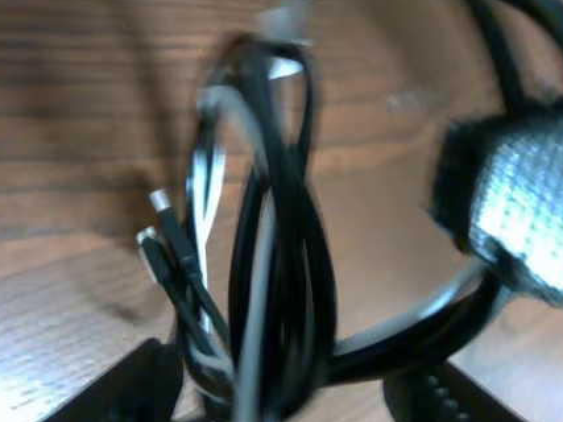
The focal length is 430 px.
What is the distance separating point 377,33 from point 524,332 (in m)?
0.365

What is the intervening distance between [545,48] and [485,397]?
0.559m

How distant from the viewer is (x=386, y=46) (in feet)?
1.026

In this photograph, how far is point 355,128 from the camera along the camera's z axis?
0.291m

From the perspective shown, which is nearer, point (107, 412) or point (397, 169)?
point (107, 412)

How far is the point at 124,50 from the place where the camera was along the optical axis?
19.3 cm

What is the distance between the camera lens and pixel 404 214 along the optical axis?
12.84 inches

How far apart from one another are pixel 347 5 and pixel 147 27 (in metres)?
0.147

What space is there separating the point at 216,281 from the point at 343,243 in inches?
3.83

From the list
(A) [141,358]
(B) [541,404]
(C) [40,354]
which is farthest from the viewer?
(B) [541,404]

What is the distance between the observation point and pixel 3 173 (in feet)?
0.537

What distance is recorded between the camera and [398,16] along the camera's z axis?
32.2cm

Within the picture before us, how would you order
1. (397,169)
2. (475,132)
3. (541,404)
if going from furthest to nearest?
(541,404)
(397,169)
(475,132)

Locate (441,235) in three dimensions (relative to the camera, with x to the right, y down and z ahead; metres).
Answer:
(0.134, 0.021, 0.359)

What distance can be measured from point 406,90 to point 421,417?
0.289 m

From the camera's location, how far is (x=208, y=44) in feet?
0.721

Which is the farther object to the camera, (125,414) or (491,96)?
(491,96)

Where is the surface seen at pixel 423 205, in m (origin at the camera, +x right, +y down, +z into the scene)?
(0.114, -0.005, 0.341)

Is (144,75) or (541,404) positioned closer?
(144,75)

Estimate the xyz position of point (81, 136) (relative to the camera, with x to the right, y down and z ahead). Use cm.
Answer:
(-8.5, -3.2, 18.1)

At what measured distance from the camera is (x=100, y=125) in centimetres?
18.6

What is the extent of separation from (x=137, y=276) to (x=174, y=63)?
0.338 ft

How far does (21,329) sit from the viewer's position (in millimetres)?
168
